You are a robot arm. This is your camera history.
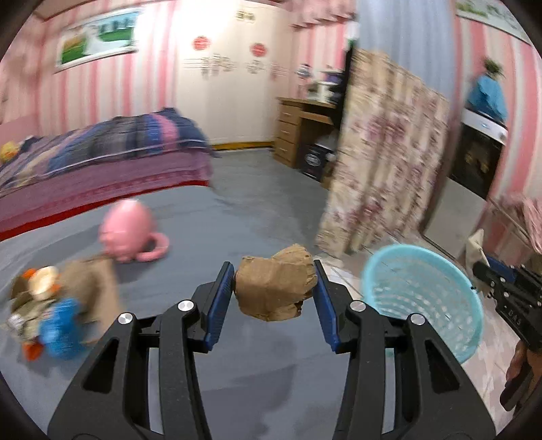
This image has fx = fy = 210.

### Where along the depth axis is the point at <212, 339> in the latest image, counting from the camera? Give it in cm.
7 centimetres

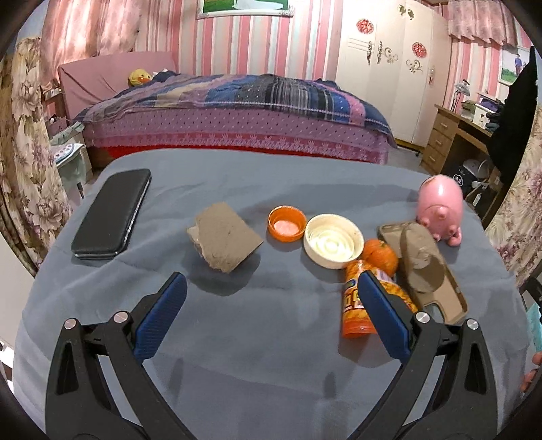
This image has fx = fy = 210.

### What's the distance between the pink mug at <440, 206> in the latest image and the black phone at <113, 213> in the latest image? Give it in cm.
39 centimetres

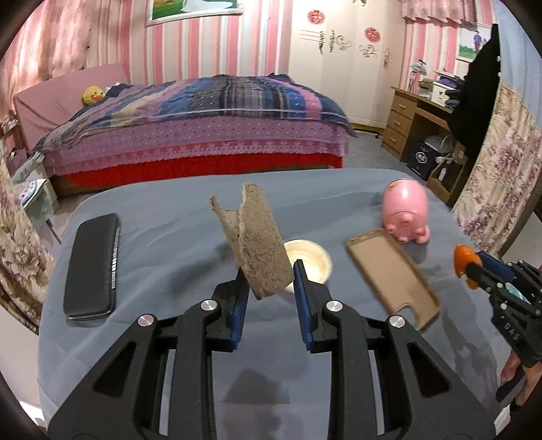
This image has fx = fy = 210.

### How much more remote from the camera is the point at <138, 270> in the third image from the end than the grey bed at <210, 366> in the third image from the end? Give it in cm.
8 centimetres

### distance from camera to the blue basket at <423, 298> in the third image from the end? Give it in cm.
33 centimetres

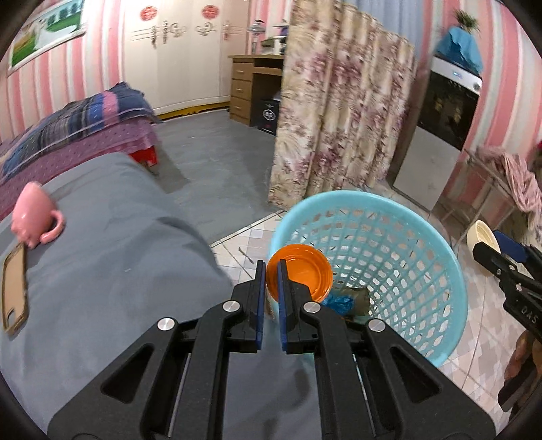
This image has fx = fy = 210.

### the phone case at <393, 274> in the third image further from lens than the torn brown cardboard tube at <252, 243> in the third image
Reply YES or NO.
YES

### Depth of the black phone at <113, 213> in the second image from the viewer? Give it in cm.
19 centimetres

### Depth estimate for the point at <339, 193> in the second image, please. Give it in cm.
25 centimetres

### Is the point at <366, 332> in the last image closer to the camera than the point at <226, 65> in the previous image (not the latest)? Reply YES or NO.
YES

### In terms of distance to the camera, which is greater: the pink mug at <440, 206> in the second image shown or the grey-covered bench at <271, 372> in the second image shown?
the pink mug

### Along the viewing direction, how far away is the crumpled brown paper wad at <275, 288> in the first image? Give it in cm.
10 centimetres

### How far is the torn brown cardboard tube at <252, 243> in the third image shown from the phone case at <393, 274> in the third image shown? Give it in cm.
21 centimetres

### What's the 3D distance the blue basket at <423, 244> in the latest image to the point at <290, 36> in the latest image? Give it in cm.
68 centimetres

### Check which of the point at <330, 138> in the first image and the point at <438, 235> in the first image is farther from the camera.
the point at <330, 138> in the first image

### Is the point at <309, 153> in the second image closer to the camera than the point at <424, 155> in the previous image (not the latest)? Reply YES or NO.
YES

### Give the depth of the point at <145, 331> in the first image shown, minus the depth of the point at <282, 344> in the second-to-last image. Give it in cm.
-10 centimetres

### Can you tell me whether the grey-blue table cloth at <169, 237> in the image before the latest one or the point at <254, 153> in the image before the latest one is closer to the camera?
the grey-blue table cloth at <169, 237> in the image before the latest one

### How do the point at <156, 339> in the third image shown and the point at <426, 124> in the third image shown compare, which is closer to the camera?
the point at <156, 339> in the third image shown

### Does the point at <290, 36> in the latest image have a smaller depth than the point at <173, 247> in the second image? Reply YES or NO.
NO

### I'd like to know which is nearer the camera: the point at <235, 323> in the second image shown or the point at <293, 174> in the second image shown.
the point at <235, 323> in the second image shown

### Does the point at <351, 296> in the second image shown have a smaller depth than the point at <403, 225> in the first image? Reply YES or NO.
YES

